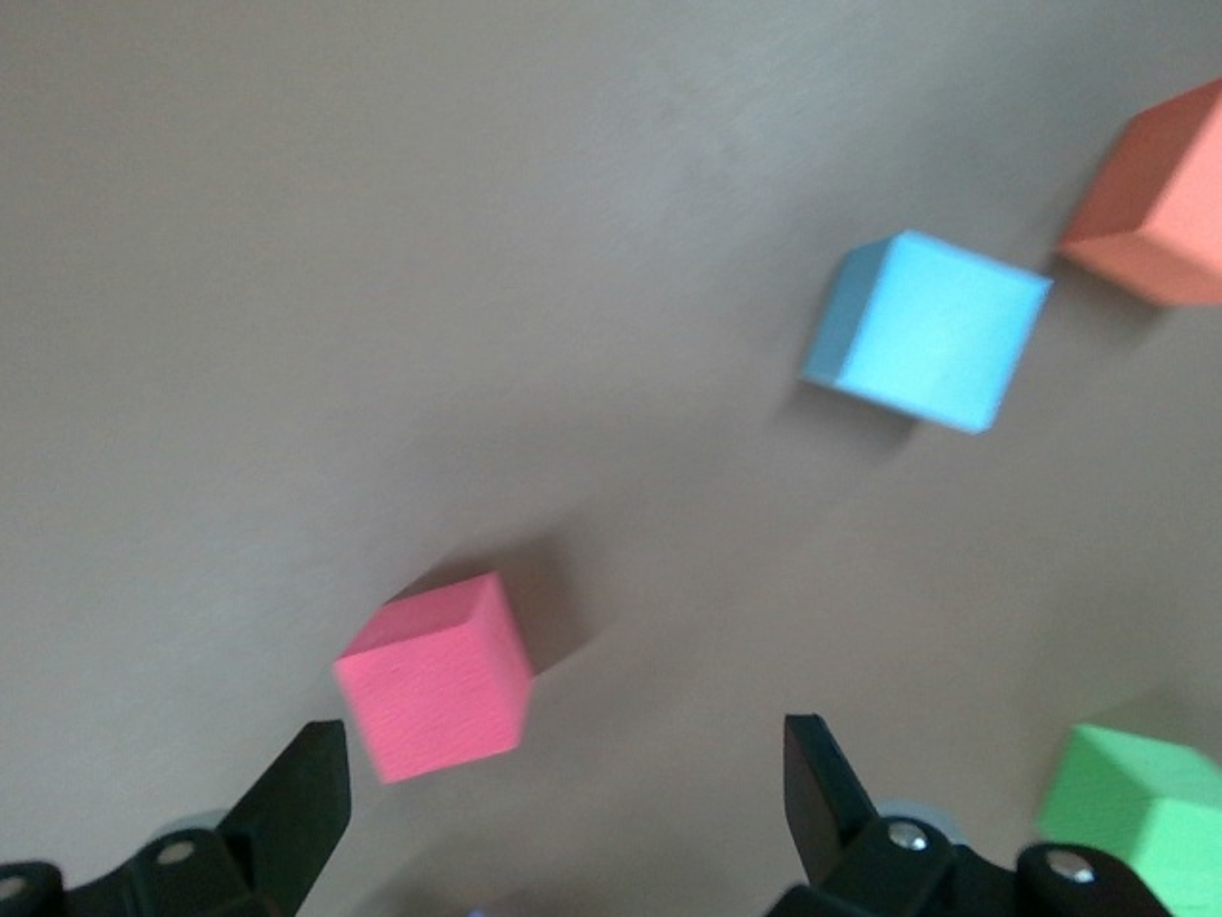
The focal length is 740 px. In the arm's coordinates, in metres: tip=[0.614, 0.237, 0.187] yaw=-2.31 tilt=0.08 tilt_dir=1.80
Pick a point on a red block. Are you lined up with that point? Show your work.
Red block: at (434, 677)
Spot straight below the gripper: (606, 514)
Gap right in the picture: about -0.068 m
Gap up in the picture: about -0.053 m
Picture right, in the arm's axes = (cos(yaw), sin(yaw)) = (cos(-2.31), sin(-2.31)) = (-0.674, -0.739)
Picture up, in the arm's axes = (-sin(yaw), cos(yaw)) = (0.739, -0.674)
Move = gap right * picture right + gap up * picture up = -0.068 * (-0.674, -0.739) + (-0.053) * (0.739, -0.674) = (0.007, 0.086) m
Goal = tip + move = (0.614, 0.237) + (0.007, 0.086) = (0.621, 0.323) m
Length of the move = sqrt(0.007^2 + 0.086^2) = 0.086 m
Lined up (within 0.02 m)? 0.086 >= 0.02, so no
